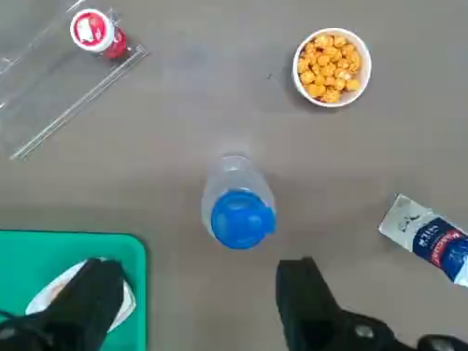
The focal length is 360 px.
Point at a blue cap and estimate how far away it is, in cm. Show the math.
Pixel: (242, 219)
Edges: (218, 198), (260, 240)
Size in the image = √((260 − 218)² + (240 − 198)²) = 59 px
True size ≈ 6.1 cm
Depth = focal length × true size ÷ size in the image = 360 × 6.1 ÷ 59 = 37.2 cm
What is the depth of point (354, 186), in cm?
62.3
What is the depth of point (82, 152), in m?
0.613
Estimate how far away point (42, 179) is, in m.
0.618
